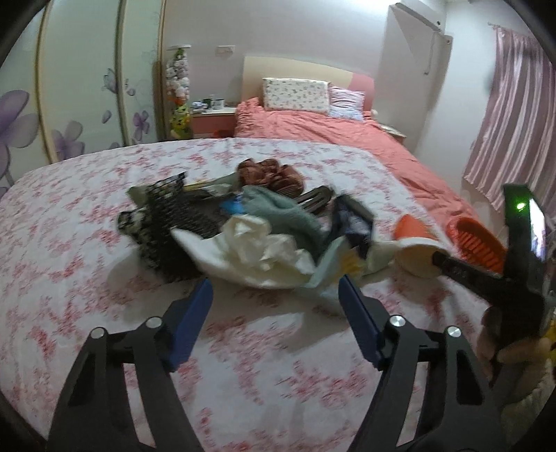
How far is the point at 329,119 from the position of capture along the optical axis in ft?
5.83

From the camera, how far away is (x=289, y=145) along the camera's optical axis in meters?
0.45

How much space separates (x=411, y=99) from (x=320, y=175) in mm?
2913

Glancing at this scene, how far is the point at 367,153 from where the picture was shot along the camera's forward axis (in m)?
0.50

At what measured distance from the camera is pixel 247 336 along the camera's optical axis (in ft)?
0.50

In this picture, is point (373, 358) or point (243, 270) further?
point (243, 270)

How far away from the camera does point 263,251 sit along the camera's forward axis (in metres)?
0.17

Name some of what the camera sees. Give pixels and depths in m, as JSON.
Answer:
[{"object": "checked black cloth", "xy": [163, 223], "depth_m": 0.160}]

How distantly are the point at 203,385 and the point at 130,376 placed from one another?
0.06 m

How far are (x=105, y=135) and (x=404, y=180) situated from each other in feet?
6.08

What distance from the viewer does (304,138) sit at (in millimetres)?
1274

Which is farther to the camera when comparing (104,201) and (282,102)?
(282,102)

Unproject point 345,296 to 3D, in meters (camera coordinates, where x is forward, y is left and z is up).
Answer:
(0.102, -0.035, -0.035)

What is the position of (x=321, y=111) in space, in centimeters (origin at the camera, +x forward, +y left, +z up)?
(184.7, -43.7, 113.9)

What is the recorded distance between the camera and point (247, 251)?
0.17 metres

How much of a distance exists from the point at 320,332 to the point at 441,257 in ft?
0.52

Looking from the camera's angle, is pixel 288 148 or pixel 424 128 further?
pixel 424 128

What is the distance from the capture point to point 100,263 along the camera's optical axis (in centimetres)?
17.4
